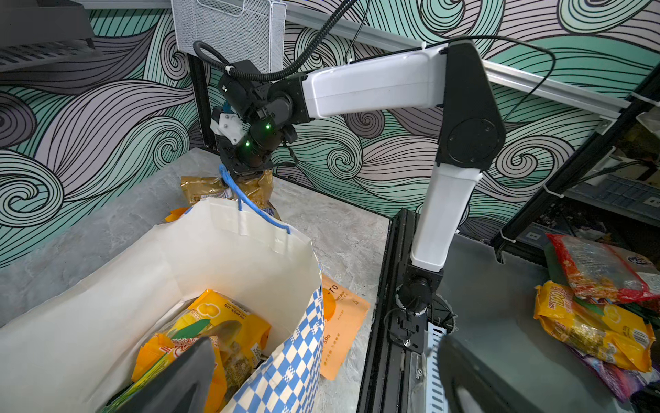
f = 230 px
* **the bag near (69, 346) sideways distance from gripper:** left 25.5 centimeters
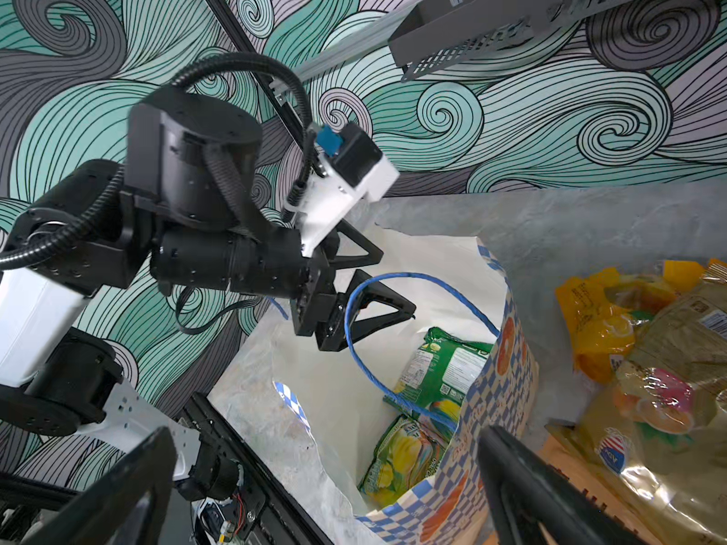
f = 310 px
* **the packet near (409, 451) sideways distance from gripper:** right 12.0 centimeters
